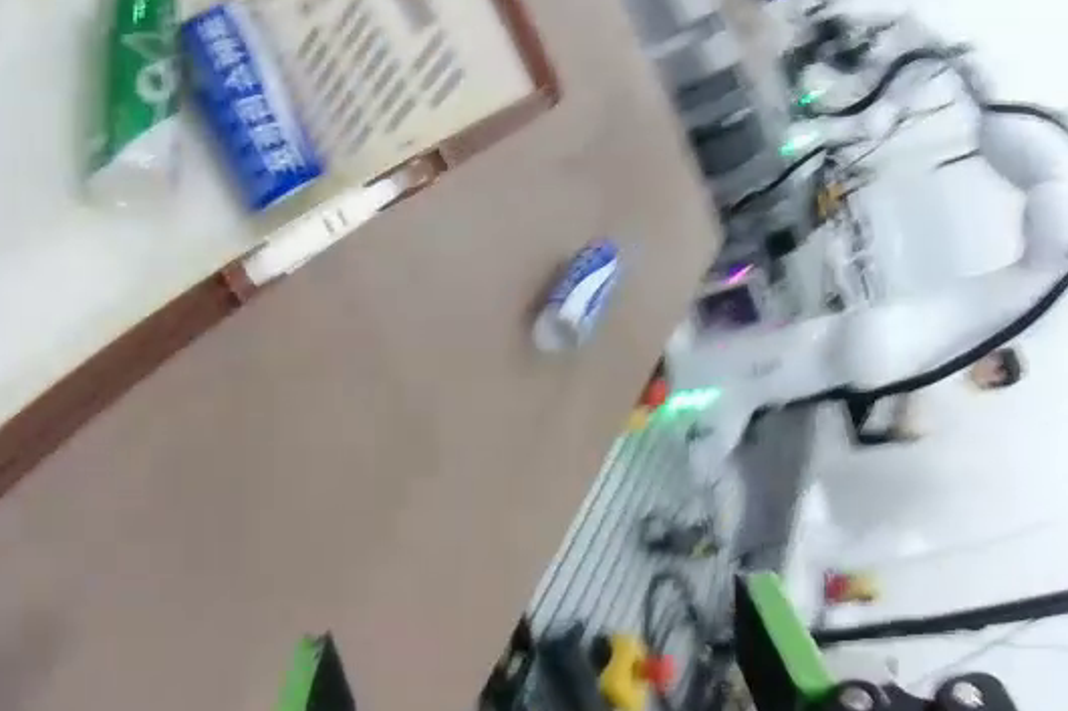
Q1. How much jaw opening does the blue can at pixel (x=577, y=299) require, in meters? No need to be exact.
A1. 0.05 meters.

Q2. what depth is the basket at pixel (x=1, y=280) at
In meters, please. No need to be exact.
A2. 0.29 meters.

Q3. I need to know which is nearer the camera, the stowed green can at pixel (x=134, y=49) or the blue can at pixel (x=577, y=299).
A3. The stowed green can.

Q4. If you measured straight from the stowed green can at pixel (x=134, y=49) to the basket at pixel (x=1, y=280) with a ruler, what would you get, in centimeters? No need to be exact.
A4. 14 centimeters.

